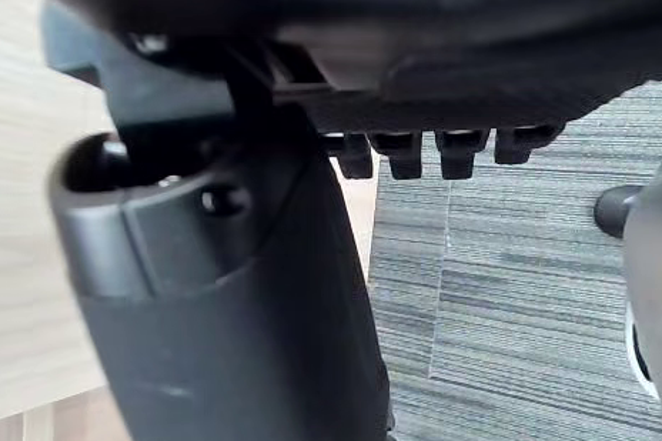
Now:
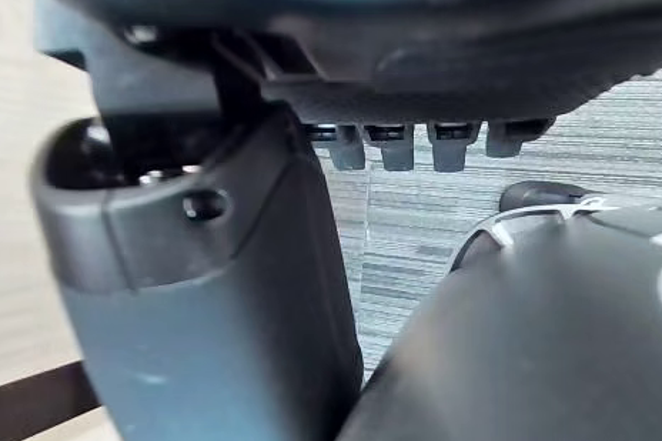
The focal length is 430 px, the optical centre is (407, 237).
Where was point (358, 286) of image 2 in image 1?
[437, 293]
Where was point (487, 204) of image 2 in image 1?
[579, 210]
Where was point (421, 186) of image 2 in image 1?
[505, 191]
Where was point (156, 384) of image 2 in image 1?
moved
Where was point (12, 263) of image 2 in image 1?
hidden
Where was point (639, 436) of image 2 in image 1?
out of view
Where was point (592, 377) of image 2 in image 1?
out of view
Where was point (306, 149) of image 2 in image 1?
on the gripper
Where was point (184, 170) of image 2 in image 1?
moved
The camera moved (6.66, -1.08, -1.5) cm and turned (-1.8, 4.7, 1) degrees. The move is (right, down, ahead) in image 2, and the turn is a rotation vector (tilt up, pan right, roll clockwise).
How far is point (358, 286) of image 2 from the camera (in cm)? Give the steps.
Match in image 1: (437, 293)
Lens distortion: small
Corrected for the turn = (437, 293) rotated by (1.8, -4.7, -1) degrees = (402, 279)
Shift in x = 402 − 358 = 44 px
Pixels from centre = 402 − 407 = -5 px
Depth = (focal length × move right − pixels from centre × move ahead) ÷ shift = (430 × 6.66 − (-5) × (-1.5)) ÷ 44 = (2863.8 − 7.5) ÷ 44 = 2856.3 ÷ 44 = 64.9 cm
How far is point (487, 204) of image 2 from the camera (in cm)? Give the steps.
Match in image 1: (579, 210)
Lens distortion: small
Corrected for the turn = (579, 210) rotated by (1.8, -4.7, -1) degrees = (539, 195)
Shift in x = 539 − 487 = 52 px
Pixels from centre = 539 − 407 = 132 px
Depth = (focal length × move right − pixels from centre × move ahead) ÷ shift = (430 × 6.66 − 132 × (-1.5)) ÷ 52 = (2863.8 − (-198)) ÷ 52 = 3061.8 ÷ 52 = 58.9 cm
